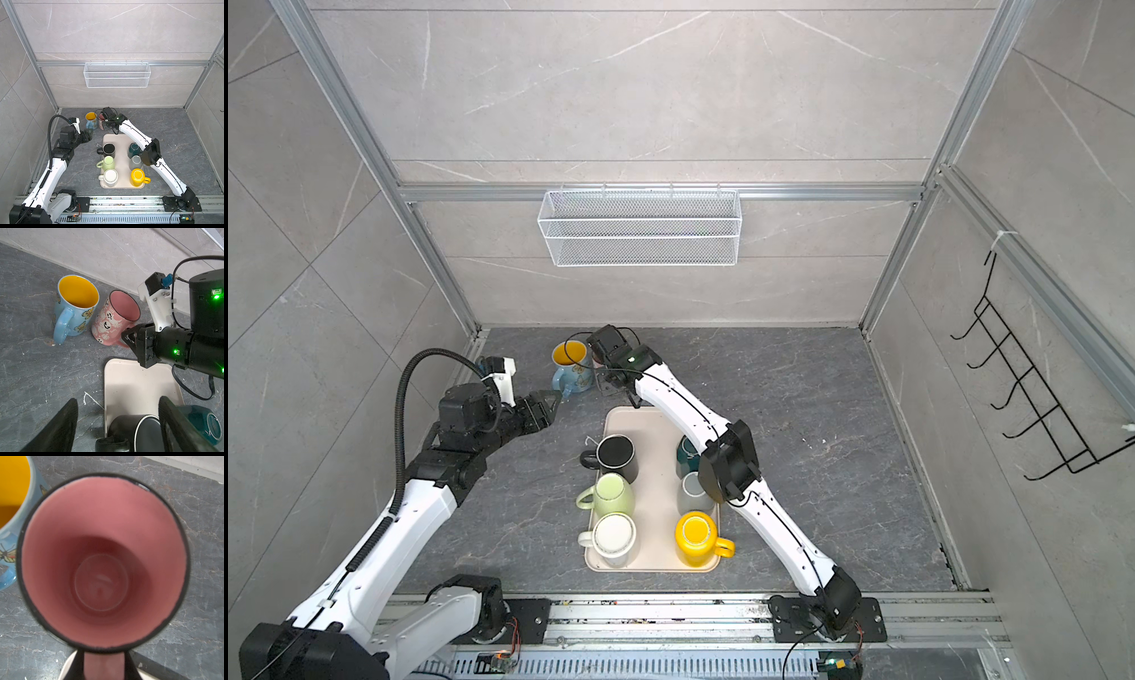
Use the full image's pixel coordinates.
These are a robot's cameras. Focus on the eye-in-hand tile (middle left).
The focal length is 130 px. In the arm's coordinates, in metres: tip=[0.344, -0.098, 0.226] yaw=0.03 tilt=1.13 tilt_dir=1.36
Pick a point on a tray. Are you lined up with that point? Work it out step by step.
Tray: pixel (133, 383)
Where the gripper would land if lowered straight down: (68, 419)
Gap right in the picture ~ 0.159 m
Gap up in the picture ~ 0.083 m
Picture right, in the arm's axes = (cos(yaw), sin(yaw)) = (cos(0.03), sin(0.03)) = (1.000, 0.030)
Picture up, in the arm's axes = (-sin(yaw), cos(yaw)) = (-0.030, 1.000)
Move = gap right * picture right + gap up * picture up = 0.159 * (1.000, 0.030) + 0.083 * (-0.030, 1.000) = (0.157, 0.088) m
Target = tip + move = (0.344, -0.098) + (0.157, 0.088) = (0.501, -0.010) m
Distance to move = sqrt(0.157**2 + 0.088**2) = 0.180 m
Lined up (within 0.02 m)? 0.180 >= 0.02, so no
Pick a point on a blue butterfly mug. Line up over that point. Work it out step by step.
Blue butterfly mug: pixel (75, 309)
Where the gripper would land if lowered straight down: (68, 419)
Gap right in the picture ~ -0.041 m (measured parallel to the ground, though from here the point appears right of the landing spot)
Gap up in the picture ~ 0.162 m
Picture right, in the arm's axes = (cos(yaw), sin(yaw)) = (cos(0.03), sin(0.03)) = (1.000, 0.030)
Picture up, in the arm's axes = (-sin(yaw), cos(yaw)) = (-0.030, 1.000)
Move = gap right * picture right + gap up * picture up = -0.041 * (1.000, 0.030) + 0.162 * (-0.030, 1.000) = (-0.046, 0.161) m
Target = tip + move = (0.344, -0.098) + (-0.046, 0.161) = (0.298, 0.063) m
Distance to move = sqrt((-0.046)**2 + 0.161**2) = 0.167 m
Already lined up (within 0.02 m)? 0.167 >= 0.02, so no
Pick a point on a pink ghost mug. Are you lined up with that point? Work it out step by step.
Pink ghost mug: pixel (114, 319)
Where the gripper would land if lowered straight down: (68, 419)
Gap right in the picture ~ 0.039 m
Gap up in the picture ~ 0.169 m
Picture right, in the arm's axes = (cos(yaw), sin(yaw)) = (cos(0.03), sin(0.03)) = (1.000, 0.030)
Picture up, in the arm's axes = (-sin(yaw), cos(yaw)) = (-0.030, 1.000)
Move = gap right * picture right + gap up * picture up = 0.039 * (1.000, 0.030) + 0.169 * (-0.030, 1.000) = (0.034, 0.170) m
Target = tip + move = (0.344, -0.098) + (0.034, 0.170) = (0.378, 0.072) m
Distance to move = sqrt(0.034**2 + 0.170**2) = 0.173 m
Lined up (within 0.02 m)? 0.173 >= 0.02, so no
